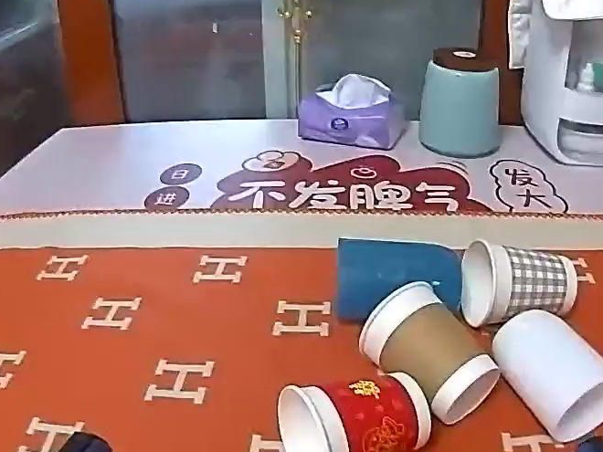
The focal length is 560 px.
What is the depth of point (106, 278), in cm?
54.9
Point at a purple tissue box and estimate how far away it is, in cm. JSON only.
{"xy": [371, 127], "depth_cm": 80.4}
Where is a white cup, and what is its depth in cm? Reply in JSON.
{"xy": [554, 371], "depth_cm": 38.0}
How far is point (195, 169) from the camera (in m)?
0.760
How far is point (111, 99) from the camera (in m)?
0.913
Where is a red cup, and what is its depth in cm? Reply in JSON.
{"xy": [341, 432], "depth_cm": 32.5}
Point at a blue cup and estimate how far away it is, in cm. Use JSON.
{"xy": [371, 268], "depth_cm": 46.8}
